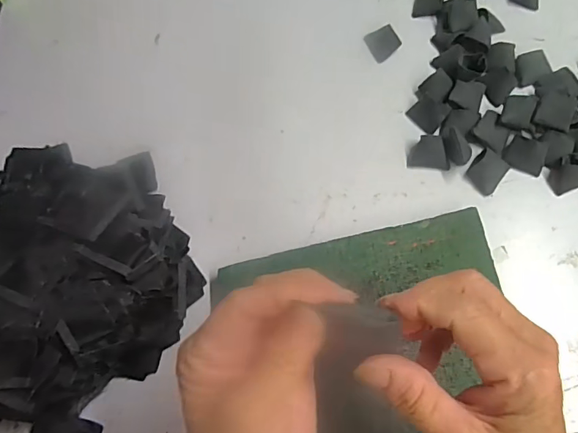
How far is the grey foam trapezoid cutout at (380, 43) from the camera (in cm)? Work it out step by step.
Endpoints: (369, 52), (397, 34)
Physical span: about 4.1 cm
Apparent span = sqrt((397 - 369)^2 + (52 - 34)^2) = 33 px
Focal length: about 450 px
Depth = focal length * physical span / apparent span = 450 * 4.1 / 33 = 55.9 cm
